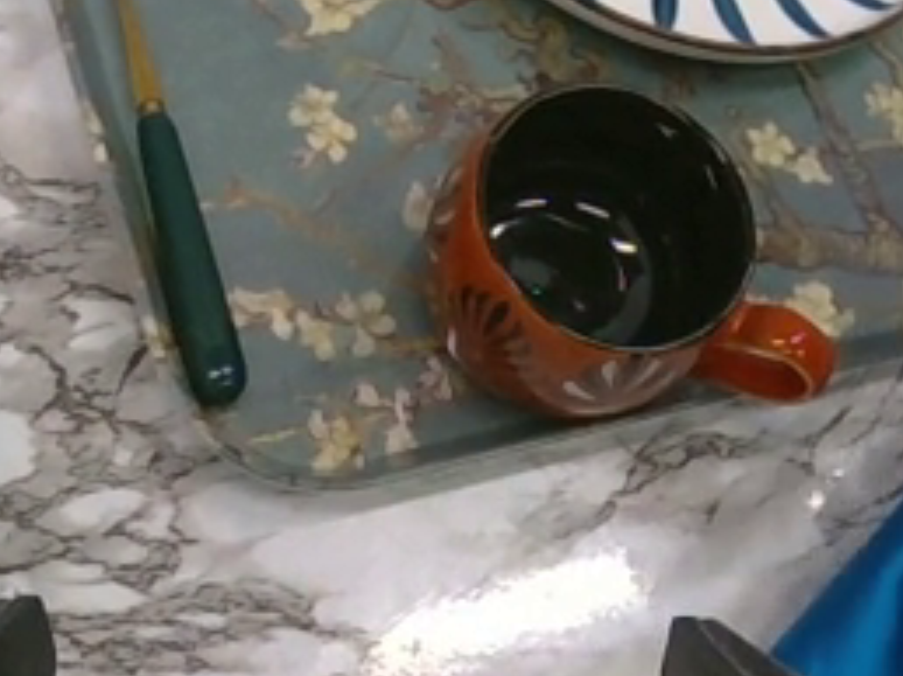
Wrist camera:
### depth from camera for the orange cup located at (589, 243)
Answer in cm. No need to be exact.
roughly 38 cm

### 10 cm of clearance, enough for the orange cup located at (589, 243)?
yes

